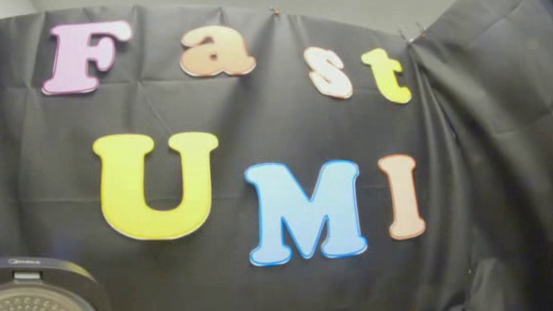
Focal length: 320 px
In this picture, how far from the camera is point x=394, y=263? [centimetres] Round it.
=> about 98 centimetres
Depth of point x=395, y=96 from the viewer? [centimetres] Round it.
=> about 124 centimetres
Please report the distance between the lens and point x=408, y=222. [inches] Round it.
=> about 41 inches
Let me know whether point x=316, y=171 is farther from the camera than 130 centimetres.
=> no
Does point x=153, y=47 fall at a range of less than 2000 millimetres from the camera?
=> yes
